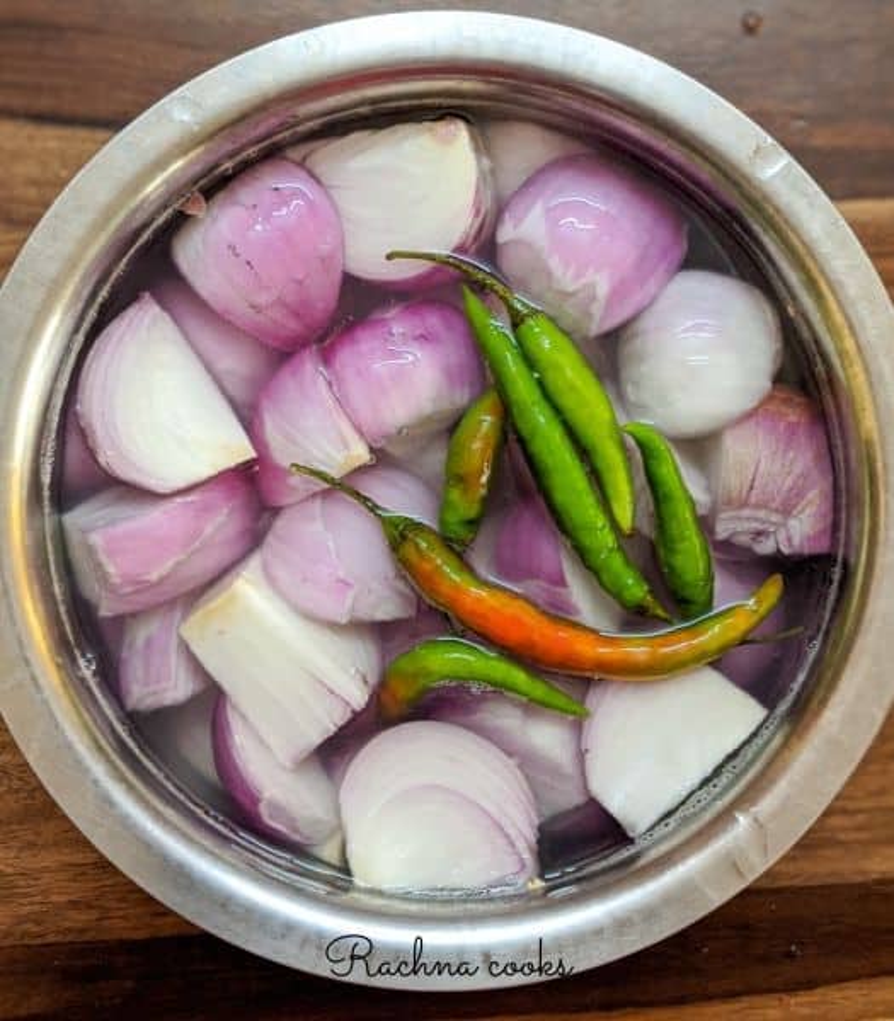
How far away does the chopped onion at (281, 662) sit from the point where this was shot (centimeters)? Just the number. 38.2
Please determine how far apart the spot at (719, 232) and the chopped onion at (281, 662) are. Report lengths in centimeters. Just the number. 14.3
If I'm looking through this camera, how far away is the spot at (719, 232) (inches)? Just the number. 15.3
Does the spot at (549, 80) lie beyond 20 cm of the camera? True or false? True.
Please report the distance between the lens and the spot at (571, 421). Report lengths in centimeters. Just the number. 37.8
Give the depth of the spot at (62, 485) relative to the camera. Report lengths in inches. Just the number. 15.2
